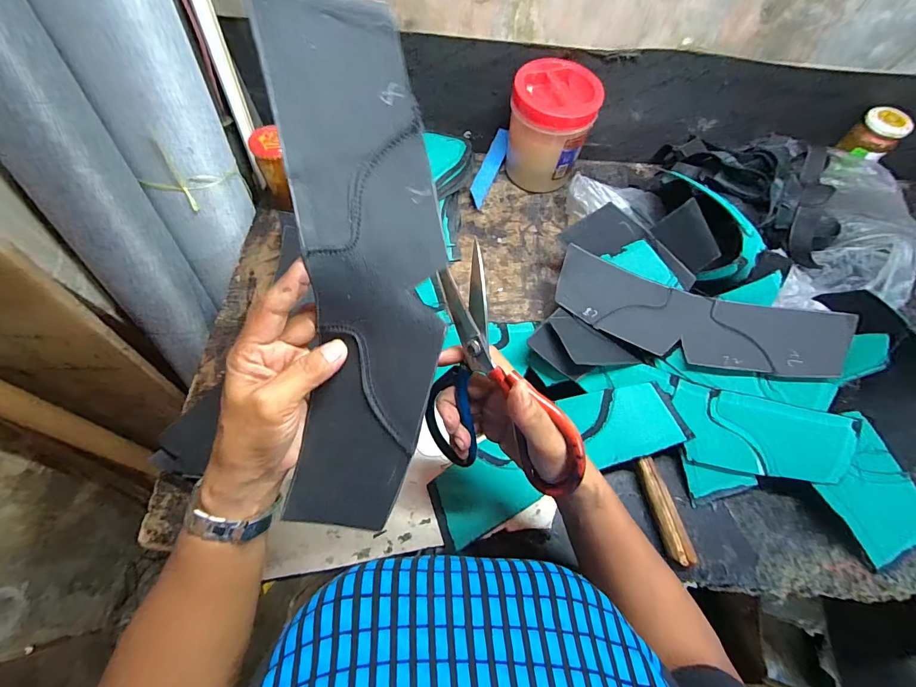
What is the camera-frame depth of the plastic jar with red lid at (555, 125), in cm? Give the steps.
Opposite edges: (553, 57), (553, 192)
Actual span across the view ~ 20.4 cm
Span in the image = 192 - 57 = 135 px
Focal length ~ 390 px
Depth = focal length * actual span / span in the image = 390 * 20.4 / 135 = 58.9 cm
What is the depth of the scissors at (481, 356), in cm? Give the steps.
Opposite edges: (437, 271), (558, 497)
Actual span across the view ~ 19.7 cm
Span in the image = sqrt((558 - 437)**2 + (497 - 271)**2) = 256 px
Depth = focal length * actual span / span in the image = 390 * 19.7 / 256 = 30.0 cm
